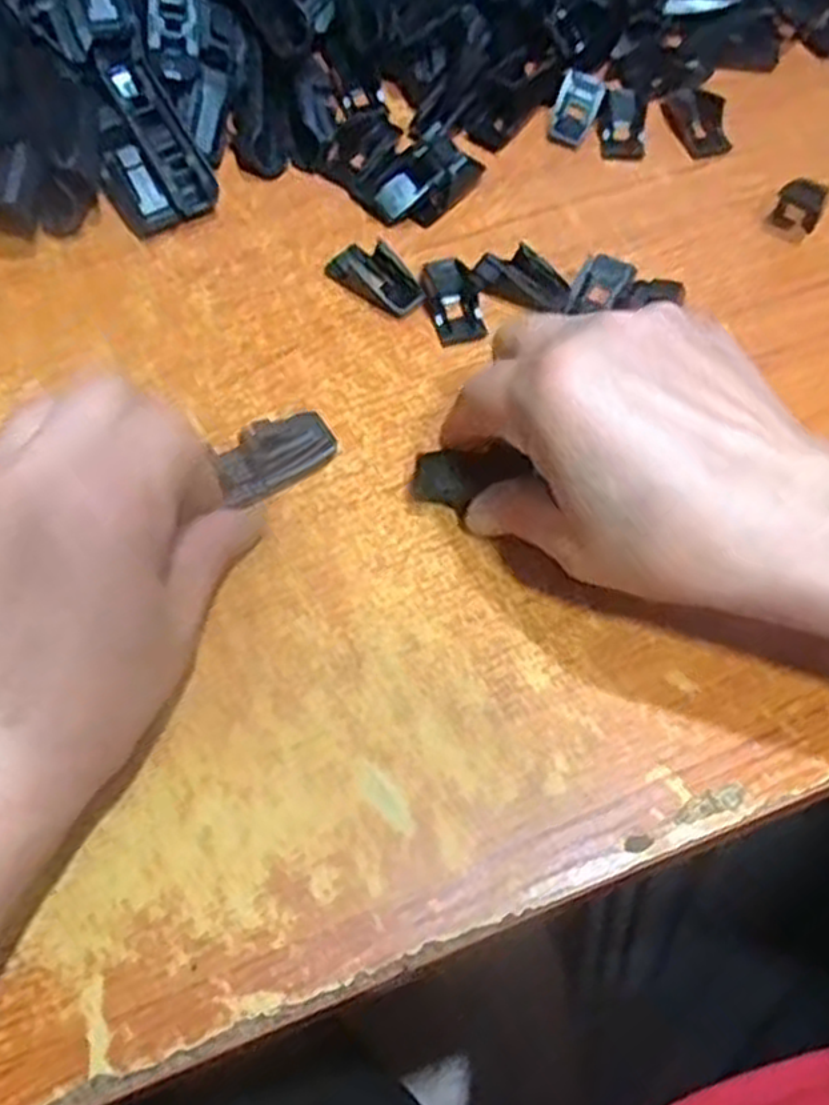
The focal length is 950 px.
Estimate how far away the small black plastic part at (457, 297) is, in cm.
38.2
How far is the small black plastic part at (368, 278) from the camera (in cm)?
38.1
